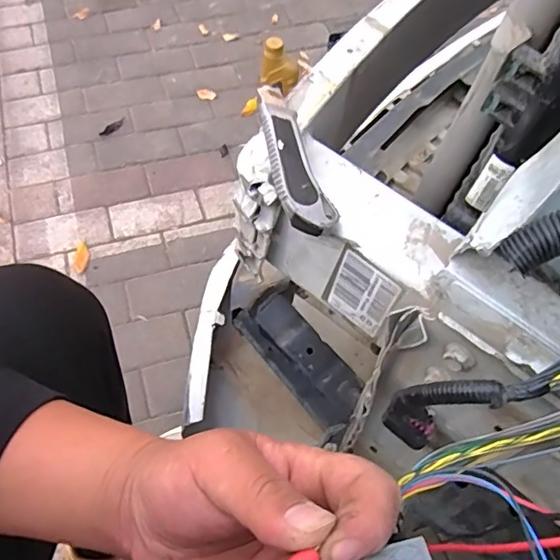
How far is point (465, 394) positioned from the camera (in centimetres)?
29.3

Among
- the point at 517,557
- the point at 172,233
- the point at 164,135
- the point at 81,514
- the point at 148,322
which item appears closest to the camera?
the point at 81,514

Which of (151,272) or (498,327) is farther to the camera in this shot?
(151,272)

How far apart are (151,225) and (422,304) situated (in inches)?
33.66

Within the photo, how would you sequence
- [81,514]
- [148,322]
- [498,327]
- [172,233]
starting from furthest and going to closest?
[172,233], [148,322], [498,327], [81,514]

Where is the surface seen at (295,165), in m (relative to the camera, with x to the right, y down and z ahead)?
(0.010, -0.082, 0.389)

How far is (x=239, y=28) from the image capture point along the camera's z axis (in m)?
1.503

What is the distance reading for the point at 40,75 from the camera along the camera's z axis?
1.361 meters

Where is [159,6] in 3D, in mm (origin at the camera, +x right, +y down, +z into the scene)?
(-350, -783, 1554)

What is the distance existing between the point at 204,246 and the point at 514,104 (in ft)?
2.657

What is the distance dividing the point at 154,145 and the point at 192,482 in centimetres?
113.3

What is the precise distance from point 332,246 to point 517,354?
0.146 m

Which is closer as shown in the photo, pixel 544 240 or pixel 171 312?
pixel 544 240

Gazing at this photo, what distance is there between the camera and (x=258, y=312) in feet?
1.932

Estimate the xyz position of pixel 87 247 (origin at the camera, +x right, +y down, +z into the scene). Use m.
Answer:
(-0.401, -0.065, 1.081)

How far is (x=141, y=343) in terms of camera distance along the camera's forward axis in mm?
985

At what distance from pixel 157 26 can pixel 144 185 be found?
59.8 cm

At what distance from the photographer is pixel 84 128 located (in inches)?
50.20

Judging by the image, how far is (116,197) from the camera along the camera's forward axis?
1.153 metres

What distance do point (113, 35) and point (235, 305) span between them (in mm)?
1196

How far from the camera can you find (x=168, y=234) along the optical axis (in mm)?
1116

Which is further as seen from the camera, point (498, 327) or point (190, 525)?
point (498, 327)

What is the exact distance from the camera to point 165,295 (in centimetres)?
103.3
